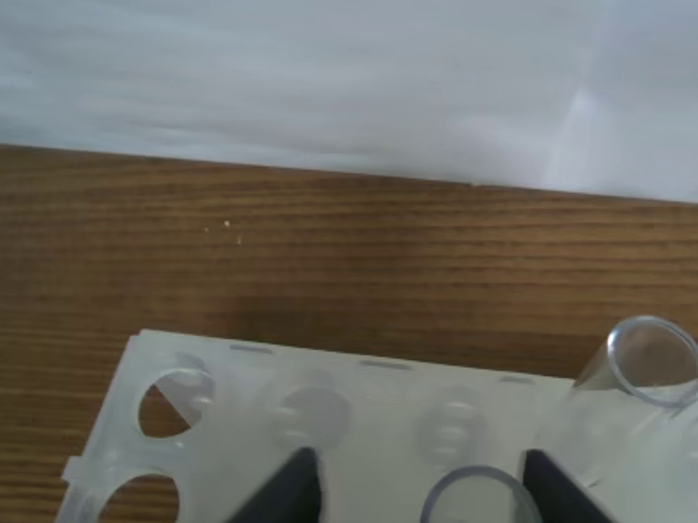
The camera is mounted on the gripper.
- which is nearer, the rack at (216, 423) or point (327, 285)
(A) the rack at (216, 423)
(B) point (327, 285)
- A
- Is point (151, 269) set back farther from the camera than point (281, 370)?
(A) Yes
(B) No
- A
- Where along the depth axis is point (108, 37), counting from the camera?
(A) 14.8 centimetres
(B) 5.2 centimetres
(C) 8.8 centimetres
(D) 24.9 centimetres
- D
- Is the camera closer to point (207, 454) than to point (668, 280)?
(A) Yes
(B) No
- A
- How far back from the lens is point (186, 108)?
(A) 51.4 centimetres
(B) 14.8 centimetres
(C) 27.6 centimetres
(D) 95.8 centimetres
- C
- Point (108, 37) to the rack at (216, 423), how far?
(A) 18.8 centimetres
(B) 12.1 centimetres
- A
